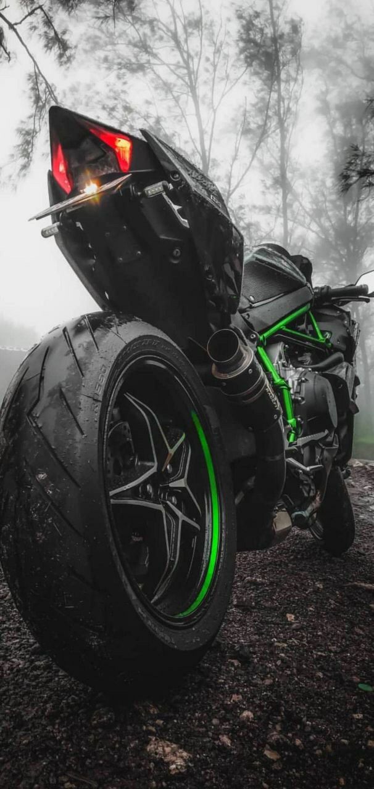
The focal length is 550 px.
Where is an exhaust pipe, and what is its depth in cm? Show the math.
Location: (265, 431)
Edge pixels: (232, 329), (274, 543)
Apparent span = sqrt((274 - 232)^2 + (543 - 329)^2) = 218 px
Physical span: about 44.3 cm
Depth = focal length * physical span / apparent span = 550 * 44.3 / 218 = 111.8 cm
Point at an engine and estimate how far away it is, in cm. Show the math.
Location: (309, 429)
Edge pixels: (304, 357), (306, 523)
Apparent span = sqrt((306 - 304)^2 + (523 - 357)^2) = 166 px
Physical span: about 42.1 cm
Depth = focal length * physical span / apparent span = 550 * 42.1 / 166 = 139.5 cm
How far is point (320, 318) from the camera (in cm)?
177.2
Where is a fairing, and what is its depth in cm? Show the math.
Location: (146, 230)
Edge pixels: (51, 110), (220, 323)
Apparent span = sqrt((220 - 51)^2 + (323 - 110)^2) = 272 px
Physical span: about 49.8 cm
Depth = focal length * physical span / apparent span = 550 * 49.8 / 272 = 100.7 cm
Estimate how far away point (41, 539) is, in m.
0.713
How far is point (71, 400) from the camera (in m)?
0.765
